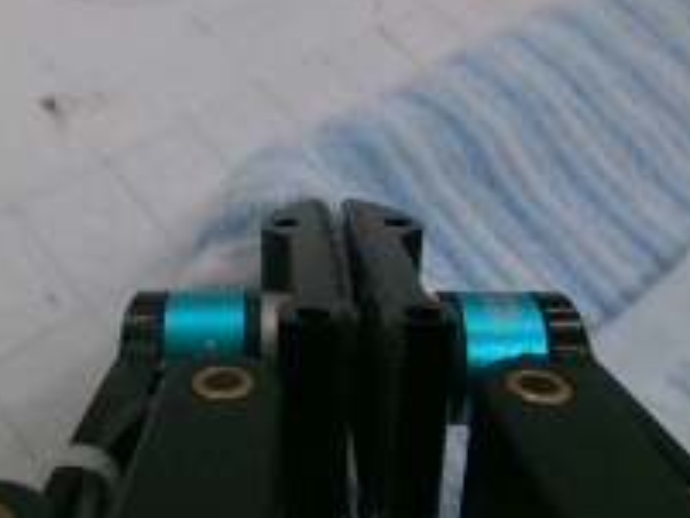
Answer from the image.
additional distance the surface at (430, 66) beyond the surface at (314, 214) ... 74 mm
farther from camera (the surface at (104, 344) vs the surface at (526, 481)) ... the surface at (104, 344)
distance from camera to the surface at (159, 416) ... 65 mm
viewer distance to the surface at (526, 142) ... 170 mm
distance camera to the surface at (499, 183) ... 159 mm
